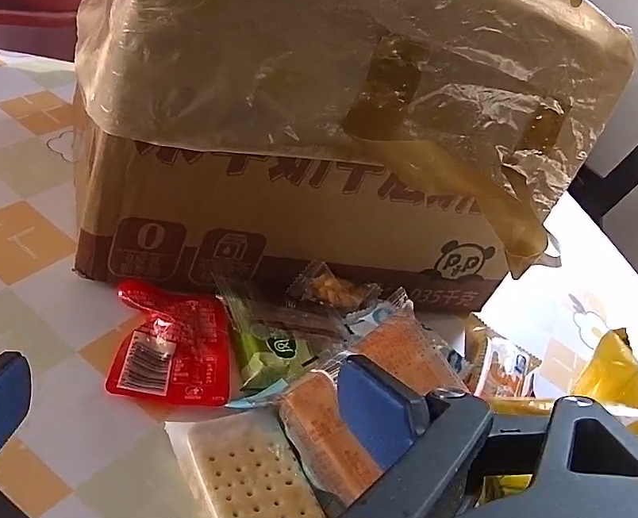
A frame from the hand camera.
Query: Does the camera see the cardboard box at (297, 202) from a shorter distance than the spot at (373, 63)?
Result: no
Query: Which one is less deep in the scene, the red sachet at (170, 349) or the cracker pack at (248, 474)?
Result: the cracker pack
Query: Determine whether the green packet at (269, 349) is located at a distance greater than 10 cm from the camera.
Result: yes
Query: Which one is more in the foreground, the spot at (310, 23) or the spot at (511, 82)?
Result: the spot at (310, 23)
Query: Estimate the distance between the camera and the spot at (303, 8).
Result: 22.8 cm
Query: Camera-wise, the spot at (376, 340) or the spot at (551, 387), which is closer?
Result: the spot at (376, 340)
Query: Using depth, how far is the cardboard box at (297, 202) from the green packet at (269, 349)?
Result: 7.6 cm
